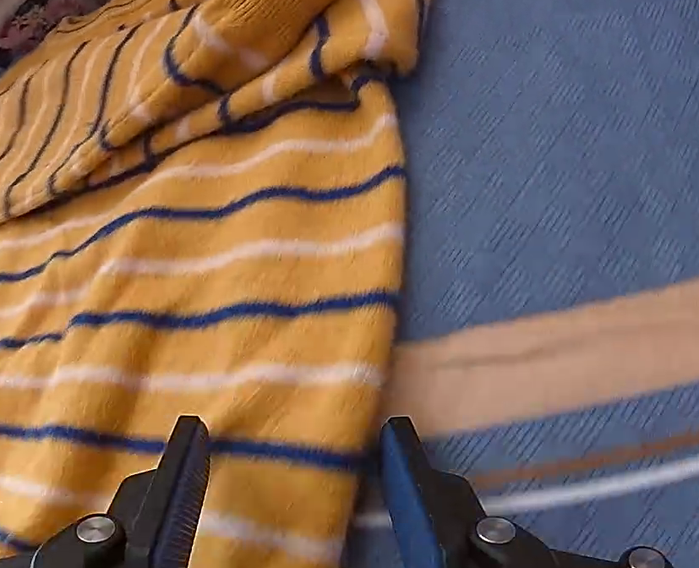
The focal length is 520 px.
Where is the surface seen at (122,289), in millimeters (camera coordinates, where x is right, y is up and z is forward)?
(-76, -2, 162)

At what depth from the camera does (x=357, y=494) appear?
0.111 metres

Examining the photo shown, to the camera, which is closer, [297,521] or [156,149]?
[297,521]

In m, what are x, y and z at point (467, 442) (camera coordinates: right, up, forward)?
(0.028, -0.036, 0.114)

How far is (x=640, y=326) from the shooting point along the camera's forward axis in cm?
11.0

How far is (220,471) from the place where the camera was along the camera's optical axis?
11.8 centimetres

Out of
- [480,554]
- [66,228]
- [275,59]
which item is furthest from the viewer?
[66,228]

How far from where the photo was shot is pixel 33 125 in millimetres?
258

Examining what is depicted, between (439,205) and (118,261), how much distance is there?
0.351ft

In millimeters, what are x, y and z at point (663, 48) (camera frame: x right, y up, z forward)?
(109, 79, 140)

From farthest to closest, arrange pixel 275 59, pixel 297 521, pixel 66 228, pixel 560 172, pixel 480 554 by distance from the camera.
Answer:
pixel 66 228 → pixel 275 59 → pixel 560 172 → pixel 297 521 → pixel 480 554

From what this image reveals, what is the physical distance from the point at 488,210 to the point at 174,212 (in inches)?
4.11

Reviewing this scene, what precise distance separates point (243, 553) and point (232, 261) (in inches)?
3.35

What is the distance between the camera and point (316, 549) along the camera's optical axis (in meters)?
0.101

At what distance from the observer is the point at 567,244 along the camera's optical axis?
12.7 centimetres

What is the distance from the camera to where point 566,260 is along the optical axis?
0.125 meters

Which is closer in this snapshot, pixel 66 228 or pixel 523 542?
pixel 523 542

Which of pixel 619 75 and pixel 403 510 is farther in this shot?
pixel 619 75

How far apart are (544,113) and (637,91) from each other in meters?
0.033

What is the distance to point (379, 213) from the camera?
0.472ft

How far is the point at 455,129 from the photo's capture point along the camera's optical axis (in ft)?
0.519

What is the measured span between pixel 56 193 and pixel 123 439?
5.50 inches

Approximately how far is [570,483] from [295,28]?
17.3cm
